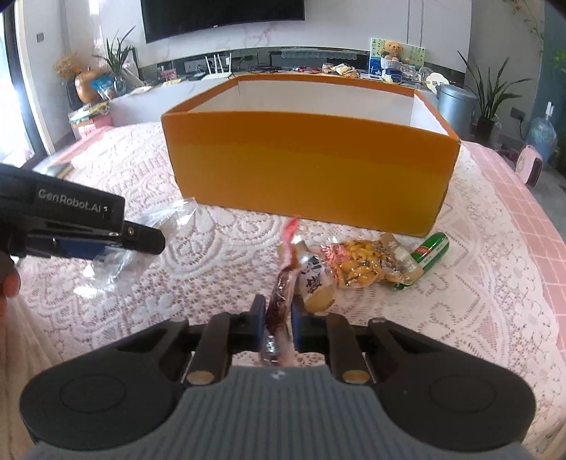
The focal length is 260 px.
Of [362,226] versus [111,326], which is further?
[362,226]

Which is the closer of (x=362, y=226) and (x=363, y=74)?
(x=362, y=226)

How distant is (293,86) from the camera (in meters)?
0.37

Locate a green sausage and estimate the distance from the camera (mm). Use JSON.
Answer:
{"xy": [430, 249], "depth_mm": 228}

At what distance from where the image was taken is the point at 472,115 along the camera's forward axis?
1.14 m

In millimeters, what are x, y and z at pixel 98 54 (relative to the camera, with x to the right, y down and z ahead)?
(-1618, -1648, 1517)

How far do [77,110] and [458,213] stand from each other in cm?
290.2

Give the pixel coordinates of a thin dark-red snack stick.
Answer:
(281, 294)

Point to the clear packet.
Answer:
(117, 262)

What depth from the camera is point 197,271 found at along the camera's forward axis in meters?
0.25

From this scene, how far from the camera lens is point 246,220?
0.982 feet

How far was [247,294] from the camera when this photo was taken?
230 mm

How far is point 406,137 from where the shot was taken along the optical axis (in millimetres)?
192

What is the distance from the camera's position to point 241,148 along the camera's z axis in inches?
9.68

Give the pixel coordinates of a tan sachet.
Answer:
(315, 283)

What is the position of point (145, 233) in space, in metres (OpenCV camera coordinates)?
(-0.083, -0.003, 0.151)

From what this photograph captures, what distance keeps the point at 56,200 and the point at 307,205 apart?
22.8 cm

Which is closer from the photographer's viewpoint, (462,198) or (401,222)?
(401,222)

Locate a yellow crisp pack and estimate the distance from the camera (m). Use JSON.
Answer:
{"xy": [357, 262], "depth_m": 0.209}

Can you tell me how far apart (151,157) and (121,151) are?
127mm

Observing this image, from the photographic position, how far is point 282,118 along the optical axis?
0.21 metres

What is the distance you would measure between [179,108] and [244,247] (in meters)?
0.18
